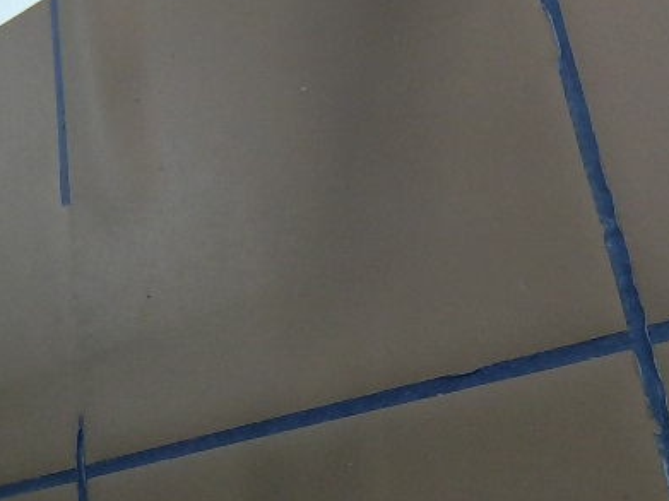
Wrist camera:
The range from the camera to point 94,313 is 23.7 inches.
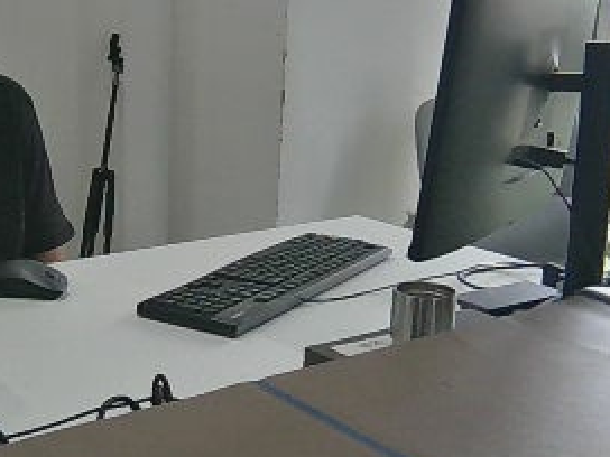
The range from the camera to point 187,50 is 104.0 inches.
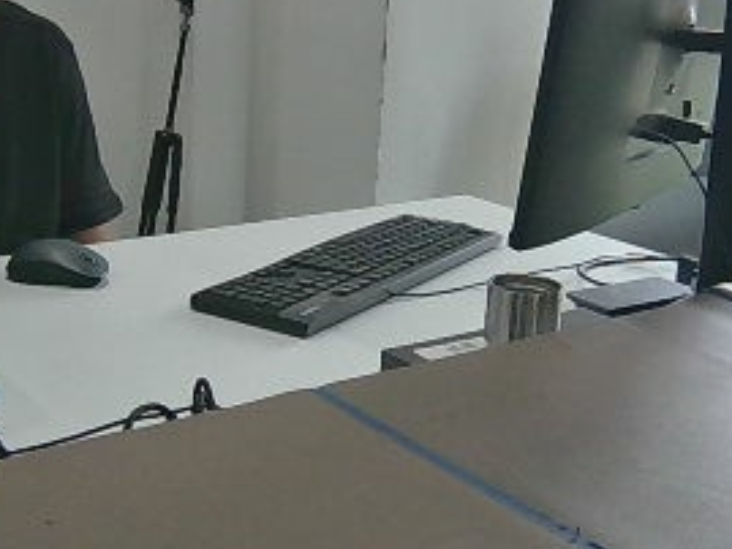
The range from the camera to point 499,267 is 57.6 inches.
